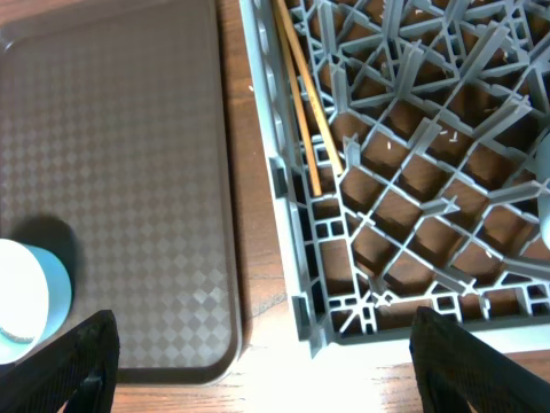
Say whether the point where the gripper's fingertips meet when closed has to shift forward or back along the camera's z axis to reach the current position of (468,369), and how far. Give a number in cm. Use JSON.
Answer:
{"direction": "back", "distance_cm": 1.8}

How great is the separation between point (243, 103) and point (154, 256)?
7.04 inches

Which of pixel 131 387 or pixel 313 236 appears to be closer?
pixel 313 236

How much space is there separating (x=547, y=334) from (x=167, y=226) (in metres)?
0.33

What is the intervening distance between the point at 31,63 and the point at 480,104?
48.2 cm

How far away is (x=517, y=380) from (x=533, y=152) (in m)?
0.29

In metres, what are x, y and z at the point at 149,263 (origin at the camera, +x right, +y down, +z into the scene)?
(-0.128, 0.058, 0.378)

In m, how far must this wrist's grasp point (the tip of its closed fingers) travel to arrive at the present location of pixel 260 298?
0.26

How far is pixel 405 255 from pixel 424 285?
0.03m

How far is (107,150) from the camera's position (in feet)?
1.31

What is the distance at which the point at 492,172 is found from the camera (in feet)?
1.02

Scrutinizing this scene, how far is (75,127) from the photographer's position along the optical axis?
0.41 m

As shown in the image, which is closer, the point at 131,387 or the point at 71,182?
the point at 131,387

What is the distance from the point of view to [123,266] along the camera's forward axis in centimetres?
38.4

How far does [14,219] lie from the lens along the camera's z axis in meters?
0.42

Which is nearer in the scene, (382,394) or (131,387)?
(382,394)

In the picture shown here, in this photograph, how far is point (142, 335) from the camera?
37.4cm

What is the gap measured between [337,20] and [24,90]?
0.36 meters

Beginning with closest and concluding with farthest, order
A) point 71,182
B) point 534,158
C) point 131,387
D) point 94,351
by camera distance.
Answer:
1. point 94,351
2. point 534,158
3. point 131,387
4. point 71,182

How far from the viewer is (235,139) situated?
36.9cm

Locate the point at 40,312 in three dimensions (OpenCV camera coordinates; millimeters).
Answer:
(-248, 112, 386)

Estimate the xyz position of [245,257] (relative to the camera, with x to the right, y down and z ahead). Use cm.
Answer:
(-2.8, 4.9, 35.9)

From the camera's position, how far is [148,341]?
0.37m

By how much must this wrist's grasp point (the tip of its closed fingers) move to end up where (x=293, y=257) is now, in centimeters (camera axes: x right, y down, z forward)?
(1.4, 0.0, 15.4)

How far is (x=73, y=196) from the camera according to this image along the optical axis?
40.3 cm

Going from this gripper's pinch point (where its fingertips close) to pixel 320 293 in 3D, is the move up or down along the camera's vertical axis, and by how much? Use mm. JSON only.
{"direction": "down", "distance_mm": 40}

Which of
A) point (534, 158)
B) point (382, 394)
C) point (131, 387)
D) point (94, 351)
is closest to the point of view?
point (94, 351)
